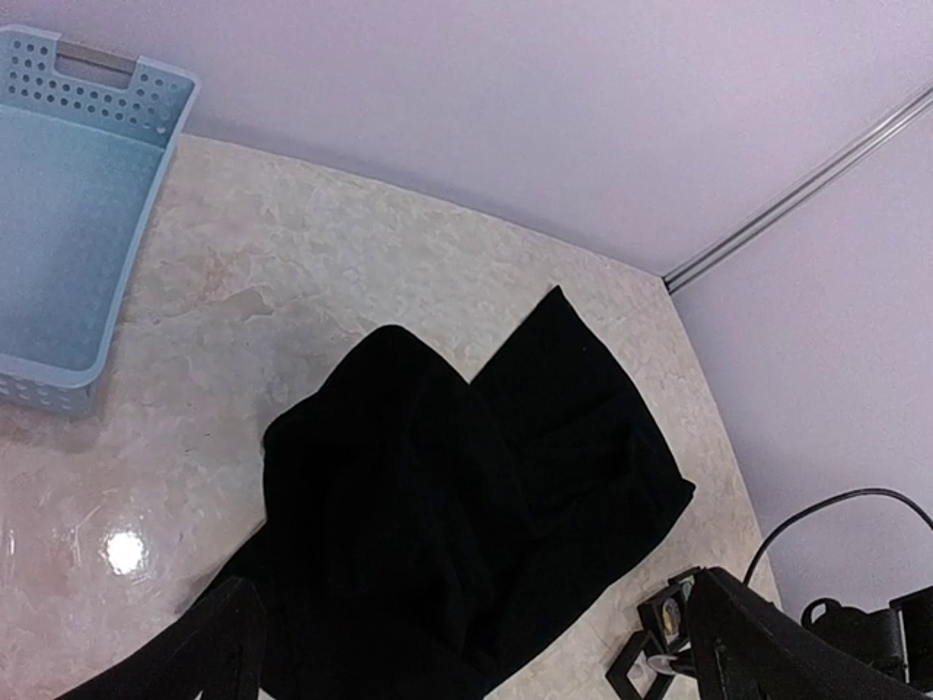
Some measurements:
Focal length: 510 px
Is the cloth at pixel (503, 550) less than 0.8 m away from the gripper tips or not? yes
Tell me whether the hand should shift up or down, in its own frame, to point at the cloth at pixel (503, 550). down
